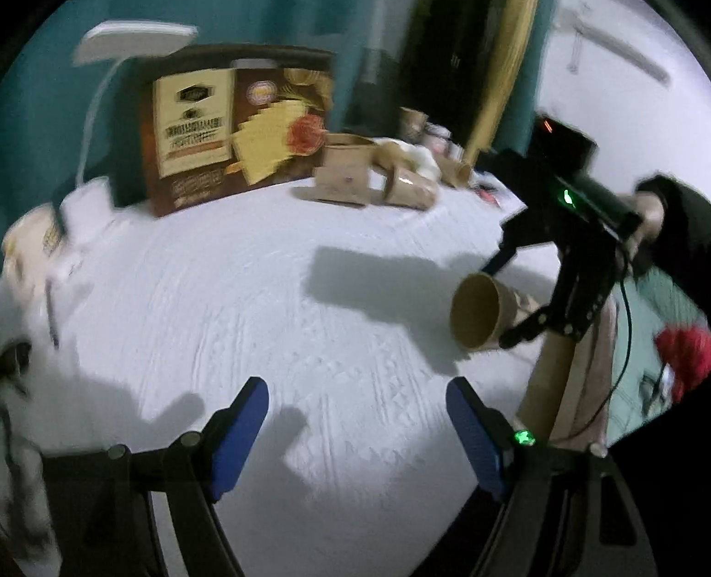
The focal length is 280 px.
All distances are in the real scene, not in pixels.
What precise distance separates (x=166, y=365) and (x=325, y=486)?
0.501 feet

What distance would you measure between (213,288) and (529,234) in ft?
1.046

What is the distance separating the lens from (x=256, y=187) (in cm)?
45.1

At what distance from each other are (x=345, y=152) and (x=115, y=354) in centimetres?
55.3

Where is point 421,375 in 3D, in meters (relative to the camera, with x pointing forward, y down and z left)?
(0.225, 0.073, -0.056)

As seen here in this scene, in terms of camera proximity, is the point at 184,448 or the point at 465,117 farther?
the point at 465,117

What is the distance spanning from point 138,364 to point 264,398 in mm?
157

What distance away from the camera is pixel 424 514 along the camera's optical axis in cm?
13.7

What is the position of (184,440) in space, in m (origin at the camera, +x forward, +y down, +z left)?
(0.065, 0.045, 0.052)

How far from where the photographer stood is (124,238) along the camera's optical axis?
0.970 feet

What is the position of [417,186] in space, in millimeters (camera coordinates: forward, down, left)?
(442, -170, -103)

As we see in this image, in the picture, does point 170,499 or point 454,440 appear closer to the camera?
point 170,499

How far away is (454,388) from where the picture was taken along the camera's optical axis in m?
0.103

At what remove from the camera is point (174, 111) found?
26.9cm

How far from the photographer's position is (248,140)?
383 mm

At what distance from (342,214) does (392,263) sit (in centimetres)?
13.0

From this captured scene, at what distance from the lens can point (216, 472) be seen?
0.059 m

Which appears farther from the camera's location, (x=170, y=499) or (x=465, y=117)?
(x=465, y=117)

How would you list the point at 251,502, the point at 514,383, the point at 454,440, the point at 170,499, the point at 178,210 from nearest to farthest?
1. the point at 170,499
2. the point at 251,502
3. the point at 454,440
4. the point at 514,383
5. the point at 178,210

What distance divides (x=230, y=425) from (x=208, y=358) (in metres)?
0.146

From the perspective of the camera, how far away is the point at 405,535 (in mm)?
126

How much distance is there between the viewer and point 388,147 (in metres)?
0.589

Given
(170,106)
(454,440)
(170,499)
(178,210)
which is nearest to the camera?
(170,499)
